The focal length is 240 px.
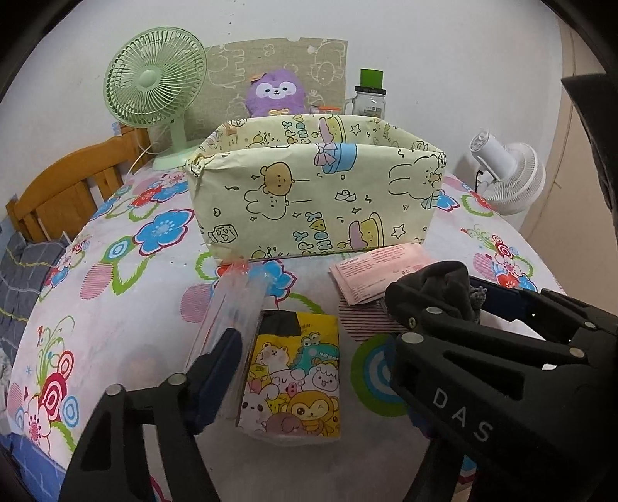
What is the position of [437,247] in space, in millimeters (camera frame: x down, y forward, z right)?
(-23, 220, 130)

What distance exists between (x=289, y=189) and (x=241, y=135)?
0.16 m

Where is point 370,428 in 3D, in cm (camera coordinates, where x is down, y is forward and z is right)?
(8.9, 10.9, 3.3)

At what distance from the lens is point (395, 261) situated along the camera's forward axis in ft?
0.60

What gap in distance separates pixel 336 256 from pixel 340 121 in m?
0.18

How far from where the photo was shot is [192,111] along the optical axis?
0.47m

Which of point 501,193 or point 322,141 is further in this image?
point 501,193

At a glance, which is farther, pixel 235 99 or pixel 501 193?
pixel 501 193

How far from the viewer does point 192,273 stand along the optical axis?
0.19 m

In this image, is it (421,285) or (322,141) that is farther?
(322,141)

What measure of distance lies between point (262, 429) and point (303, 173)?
0.15 meters

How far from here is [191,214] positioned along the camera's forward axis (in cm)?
26.6

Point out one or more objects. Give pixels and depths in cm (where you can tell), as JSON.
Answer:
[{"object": "wooden chair", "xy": [65, 197]}, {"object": "clear plastic sleeve", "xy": [231, 309]}, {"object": "yellow cartoon tissue pack", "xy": [295, 372], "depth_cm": 11.3}, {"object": "sock", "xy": [444, 285], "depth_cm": 10.8}]

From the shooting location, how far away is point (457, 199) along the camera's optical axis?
306 mm

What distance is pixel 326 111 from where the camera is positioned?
0.45 metres

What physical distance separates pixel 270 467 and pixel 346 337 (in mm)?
96

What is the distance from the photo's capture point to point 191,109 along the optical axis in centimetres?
46.8

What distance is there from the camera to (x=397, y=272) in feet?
0.58
